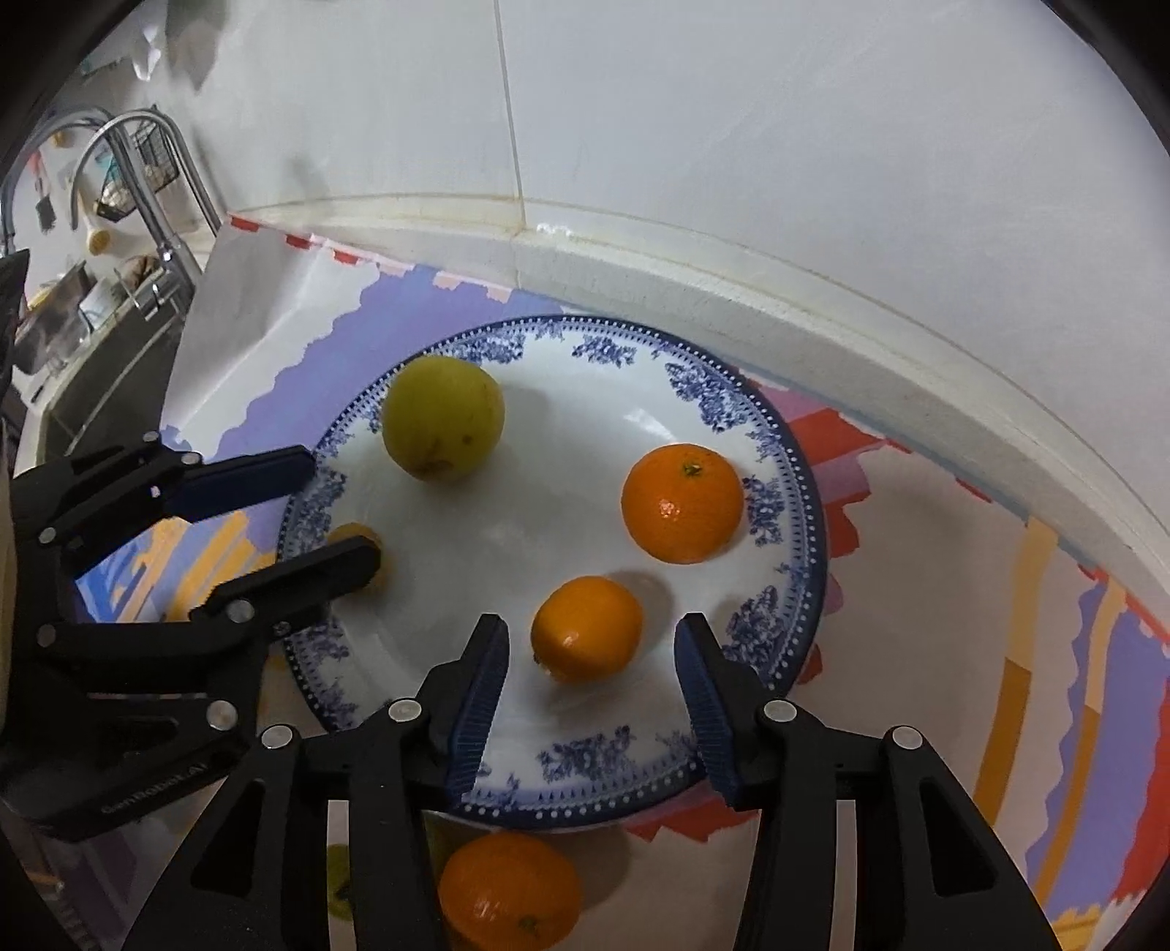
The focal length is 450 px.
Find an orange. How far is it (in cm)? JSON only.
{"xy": [586, 632], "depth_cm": 12.2}
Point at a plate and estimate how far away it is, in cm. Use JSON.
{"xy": [594, 391], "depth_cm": 19.9}
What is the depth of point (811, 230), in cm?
14.2
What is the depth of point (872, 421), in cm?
17.9
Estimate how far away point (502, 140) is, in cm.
17.1
